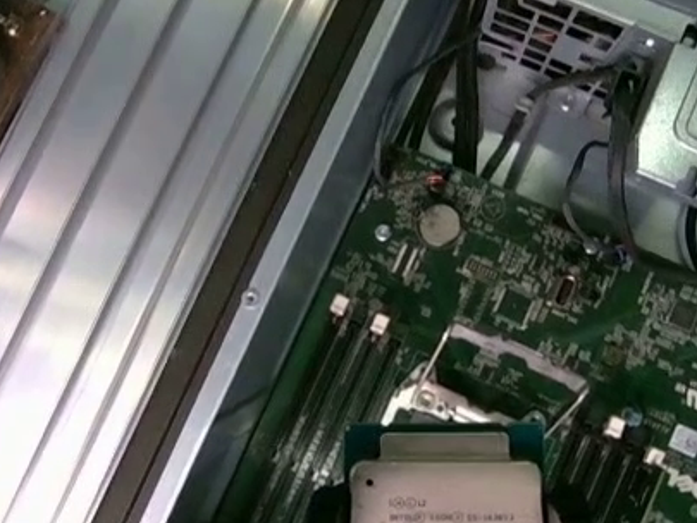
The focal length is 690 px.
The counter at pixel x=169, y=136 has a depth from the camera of 37.3 centimetres.
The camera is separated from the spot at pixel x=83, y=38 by 37.6 centimetres.
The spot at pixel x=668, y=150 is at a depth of 24.6 centimetres.
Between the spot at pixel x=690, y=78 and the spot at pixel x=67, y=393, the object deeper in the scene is the spot at pixel x=67, y=393.
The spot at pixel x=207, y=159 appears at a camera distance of 37.2 centimetres.
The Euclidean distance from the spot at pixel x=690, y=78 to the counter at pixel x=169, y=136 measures 26.0 centimetres.
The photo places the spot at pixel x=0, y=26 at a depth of 37.1 centimetres.
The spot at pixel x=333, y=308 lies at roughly 33.2 centimetres from the camera.
